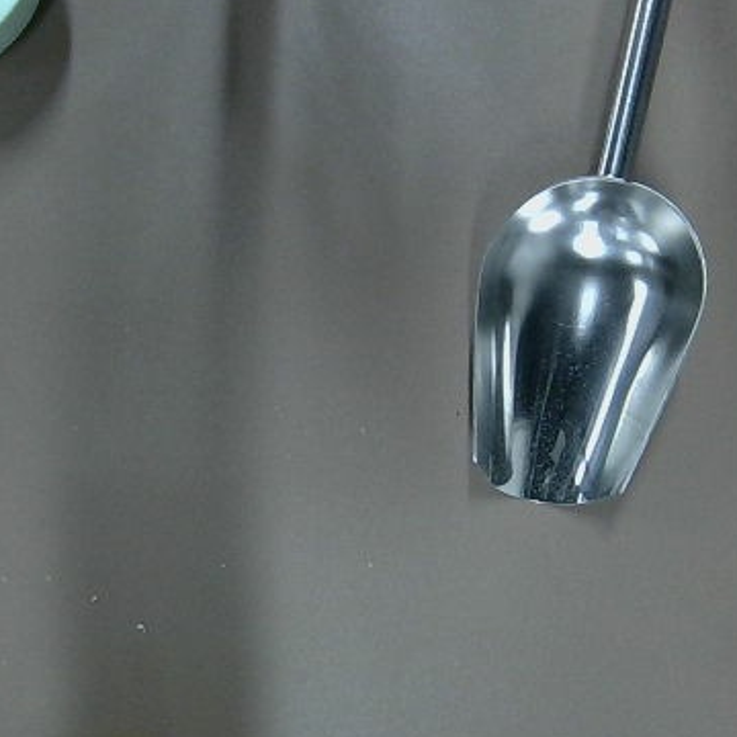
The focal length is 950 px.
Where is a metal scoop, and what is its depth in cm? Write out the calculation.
Position in the image: (590, 275)
Edge pixels: (525, 203), (703, 270)
Size in pixels = sqrt((703 - 525)^2 + (270 - 203)^2) = 190 px
Real size ≈ 8.2 cm
Depth = focal length * real size / size in pixels = 950 * 8.2 / 190 = 41.0 cm
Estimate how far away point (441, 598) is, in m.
0.448
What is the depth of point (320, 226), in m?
0.459
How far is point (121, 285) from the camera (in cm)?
46.2
